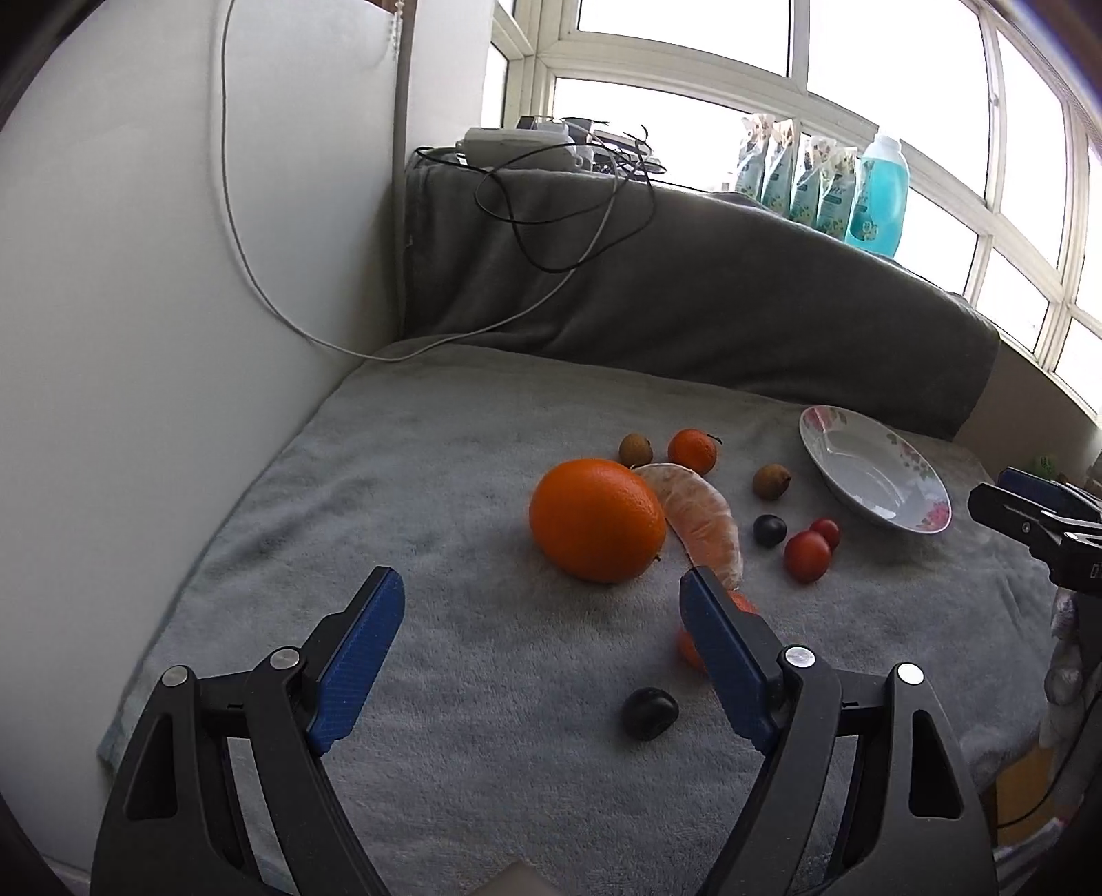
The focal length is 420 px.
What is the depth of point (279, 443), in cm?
28.7
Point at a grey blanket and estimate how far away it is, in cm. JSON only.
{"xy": [487, 751], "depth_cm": 14.5}
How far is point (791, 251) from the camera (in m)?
0.351
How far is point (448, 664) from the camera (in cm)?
17.7
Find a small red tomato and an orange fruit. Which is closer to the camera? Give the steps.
Small red tomato: at (805, 552), depth ≈ 22.3 cm
Orange fruit: at (594, 517), depth ≈ 20.2 cm
Compare the depths: 20.2 < 22.3
Closer: orange fruit
